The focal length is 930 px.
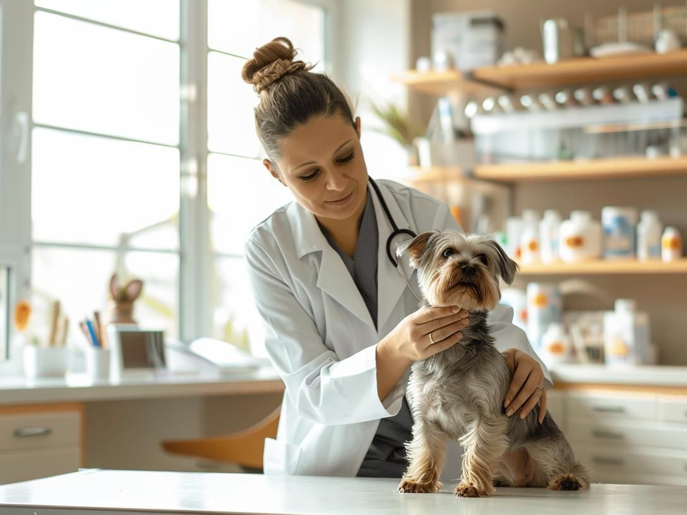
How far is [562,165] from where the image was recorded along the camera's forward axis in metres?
3.94

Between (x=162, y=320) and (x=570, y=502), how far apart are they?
285cm

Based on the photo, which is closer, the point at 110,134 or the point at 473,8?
the point at 110,134

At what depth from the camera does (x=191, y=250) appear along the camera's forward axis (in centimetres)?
408

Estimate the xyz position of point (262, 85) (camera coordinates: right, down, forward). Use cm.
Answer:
(-15, -32, 174)

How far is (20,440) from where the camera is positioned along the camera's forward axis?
265cm

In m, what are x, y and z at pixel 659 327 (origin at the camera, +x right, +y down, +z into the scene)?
(1.39, 0.31, 4.05)

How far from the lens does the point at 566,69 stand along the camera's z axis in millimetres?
4035

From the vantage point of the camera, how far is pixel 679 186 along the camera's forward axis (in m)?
4.03

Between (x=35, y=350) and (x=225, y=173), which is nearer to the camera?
(x=35, y=350)

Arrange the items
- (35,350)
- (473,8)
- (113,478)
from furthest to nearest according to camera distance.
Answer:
1. (473,8)
2. (35,350)
3. (113,478)

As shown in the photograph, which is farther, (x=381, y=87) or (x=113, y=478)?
(x=381, y=87)

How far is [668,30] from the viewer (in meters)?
3.87

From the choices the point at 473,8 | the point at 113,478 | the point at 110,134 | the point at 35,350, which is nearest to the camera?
the point at 113,478

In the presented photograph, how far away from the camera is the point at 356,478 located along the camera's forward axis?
1.62m

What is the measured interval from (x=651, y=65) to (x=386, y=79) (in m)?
1.32

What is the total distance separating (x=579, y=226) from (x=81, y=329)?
205 centimetres

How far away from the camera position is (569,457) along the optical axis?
4.86ft

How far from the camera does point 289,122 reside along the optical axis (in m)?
1.69

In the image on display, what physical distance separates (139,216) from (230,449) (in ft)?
4.01

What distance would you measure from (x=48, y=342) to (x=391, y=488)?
206cm

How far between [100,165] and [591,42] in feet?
7.14

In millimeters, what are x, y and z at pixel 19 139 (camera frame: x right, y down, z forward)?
(-1160, -425, 3412)
